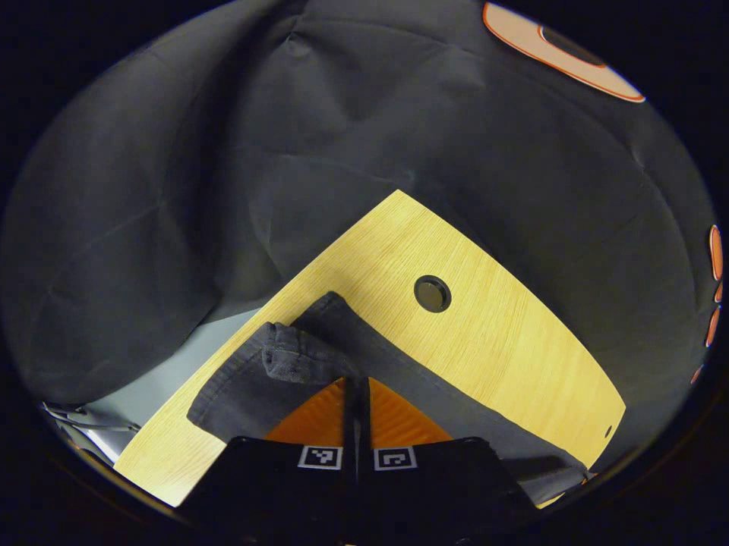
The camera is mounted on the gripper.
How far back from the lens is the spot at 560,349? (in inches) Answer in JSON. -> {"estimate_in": 13.0}
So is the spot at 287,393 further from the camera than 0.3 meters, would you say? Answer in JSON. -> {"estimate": false}
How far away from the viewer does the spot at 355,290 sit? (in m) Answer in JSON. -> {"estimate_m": 0.287}
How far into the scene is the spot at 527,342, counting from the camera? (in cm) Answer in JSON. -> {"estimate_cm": 32.3}
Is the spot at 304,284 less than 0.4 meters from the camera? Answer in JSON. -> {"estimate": true}
